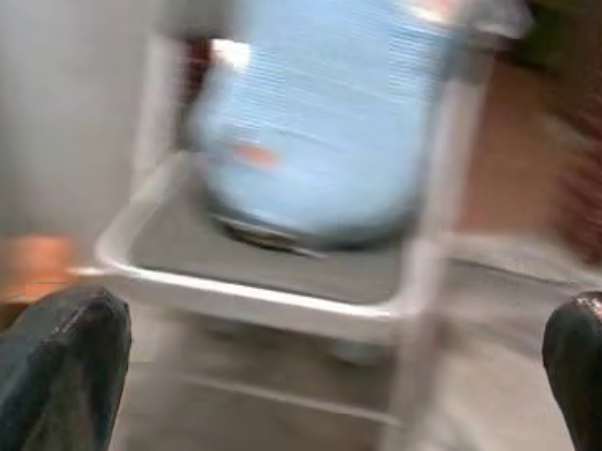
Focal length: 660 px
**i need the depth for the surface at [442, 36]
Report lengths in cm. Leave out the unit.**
85.2

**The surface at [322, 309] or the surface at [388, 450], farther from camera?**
surface at [388, 450]

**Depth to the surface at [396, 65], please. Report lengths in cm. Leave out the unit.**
84.9

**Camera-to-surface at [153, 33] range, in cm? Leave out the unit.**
107.3

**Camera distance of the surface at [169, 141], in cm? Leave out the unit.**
97.9

